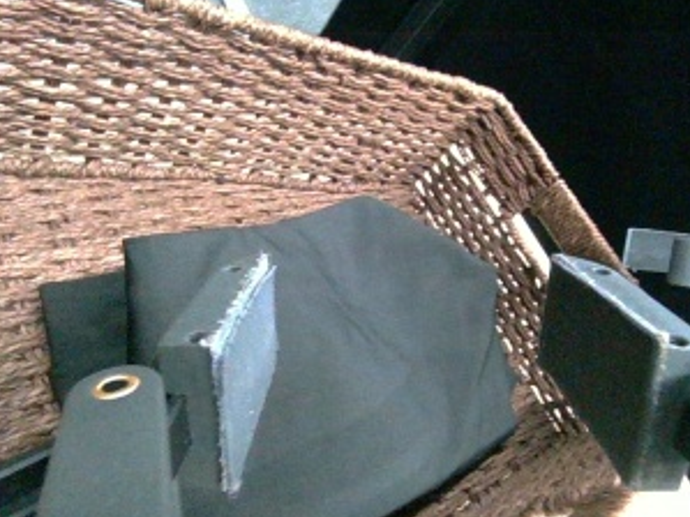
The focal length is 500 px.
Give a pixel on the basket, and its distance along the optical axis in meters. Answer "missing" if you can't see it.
column 109, row 128, 0.254 meters
